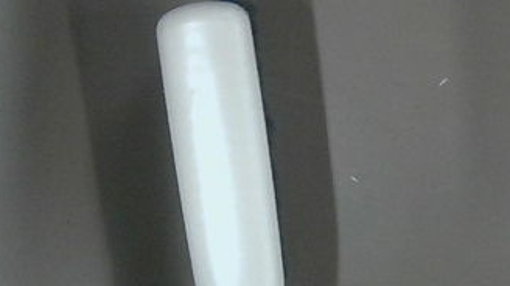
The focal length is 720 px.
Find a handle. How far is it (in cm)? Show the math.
Position in the image: (204, 38)
Endpoints: (195, 275), (280, 263)
Span in pixels = √((280 - 195)² + (275 - 263)²) = 86 px
Actual span ≈ 3.5 cm
Distance from the camera = focal length · actual span / span in pixels = 720 · 3.5 / 86 = 29.3 cm
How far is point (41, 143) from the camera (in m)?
0.35
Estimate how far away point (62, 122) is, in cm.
34.9
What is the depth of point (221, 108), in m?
0.29
